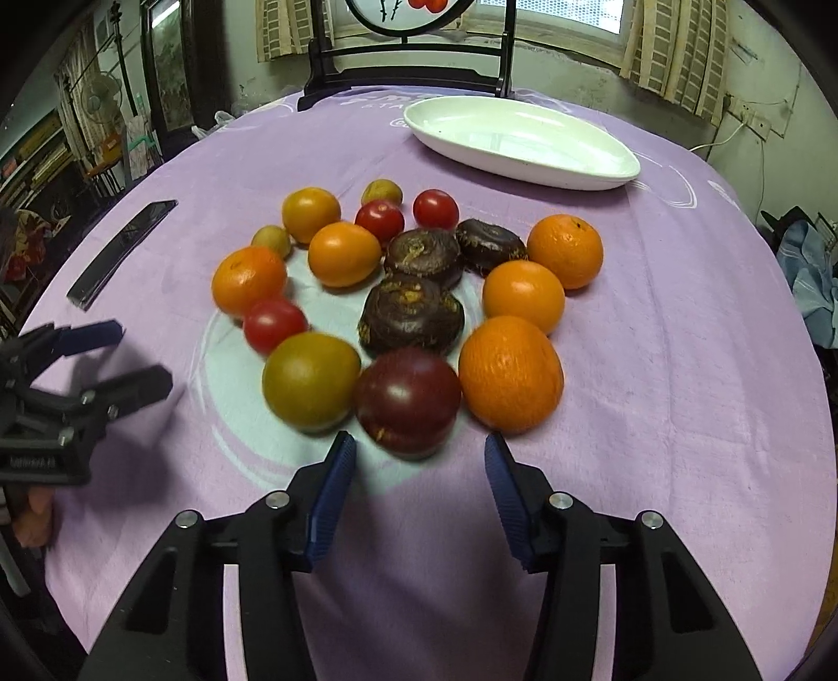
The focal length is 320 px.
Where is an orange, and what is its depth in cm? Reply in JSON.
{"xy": [510, 367], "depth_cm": 10.6}
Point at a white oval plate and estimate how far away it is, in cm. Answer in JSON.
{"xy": [519, 140], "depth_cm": 29.4}
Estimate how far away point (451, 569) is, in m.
0.099
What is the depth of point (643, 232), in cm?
20.9
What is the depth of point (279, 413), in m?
0.113
